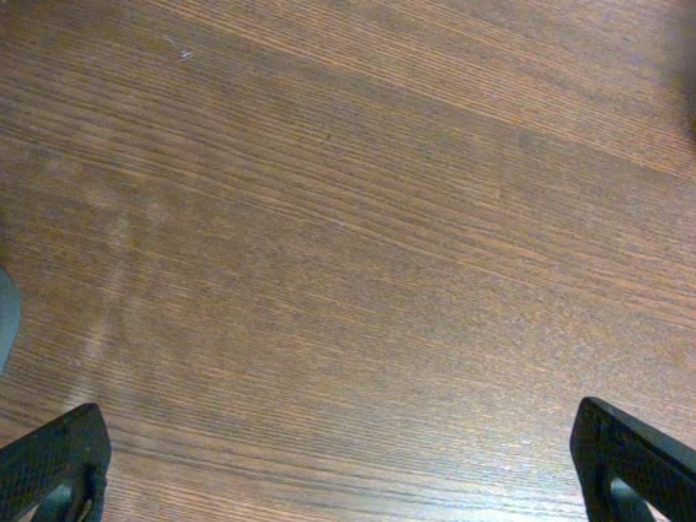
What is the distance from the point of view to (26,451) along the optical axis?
7.2 centimetres

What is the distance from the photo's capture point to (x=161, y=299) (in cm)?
28.7

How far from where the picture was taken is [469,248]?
0.315m

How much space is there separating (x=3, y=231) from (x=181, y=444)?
0.549ft

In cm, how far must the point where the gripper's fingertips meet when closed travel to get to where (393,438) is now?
22.1

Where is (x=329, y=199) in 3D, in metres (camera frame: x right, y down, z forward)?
(-0.012, -0.040, 0.305)

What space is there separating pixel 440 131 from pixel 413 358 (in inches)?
6.01

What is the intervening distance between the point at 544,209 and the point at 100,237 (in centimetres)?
28.9

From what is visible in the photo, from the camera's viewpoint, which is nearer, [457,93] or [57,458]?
[57,458]

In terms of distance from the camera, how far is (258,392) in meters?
0.291

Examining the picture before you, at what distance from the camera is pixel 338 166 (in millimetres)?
307

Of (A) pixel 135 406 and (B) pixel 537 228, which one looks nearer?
(A) pixel 135 406

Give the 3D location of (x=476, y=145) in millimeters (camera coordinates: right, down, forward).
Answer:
(87, -78, 320)

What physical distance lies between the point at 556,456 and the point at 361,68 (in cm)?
28.9

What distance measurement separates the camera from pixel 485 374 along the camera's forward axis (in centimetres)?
31.0

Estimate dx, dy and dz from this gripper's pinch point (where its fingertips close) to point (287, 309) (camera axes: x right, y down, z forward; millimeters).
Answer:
(-36, -3, 202)

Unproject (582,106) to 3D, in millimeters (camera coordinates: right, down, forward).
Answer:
(166, -109, 333)

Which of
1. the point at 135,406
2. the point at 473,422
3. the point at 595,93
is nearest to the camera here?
the point at 135,406

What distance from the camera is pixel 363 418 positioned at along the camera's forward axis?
11.73 inches

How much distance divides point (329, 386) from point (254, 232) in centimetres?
10.8

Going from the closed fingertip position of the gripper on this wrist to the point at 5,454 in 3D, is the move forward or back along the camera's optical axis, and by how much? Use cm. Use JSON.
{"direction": "back", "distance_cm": 2.6}

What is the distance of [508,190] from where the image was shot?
0.321 metres

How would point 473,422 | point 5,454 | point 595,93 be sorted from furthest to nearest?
point 595,93 → point 473,422 → point 5,454

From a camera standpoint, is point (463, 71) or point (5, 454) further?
point (463, 71)

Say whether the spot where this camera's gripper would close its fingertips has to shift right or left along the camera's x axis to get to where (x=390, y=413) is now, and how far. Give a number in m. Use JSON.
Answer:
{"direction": "right", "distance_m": 0.029}

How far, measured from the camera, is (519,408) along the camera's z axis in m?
0.311

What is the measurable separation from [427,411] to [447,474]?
43 millimetres
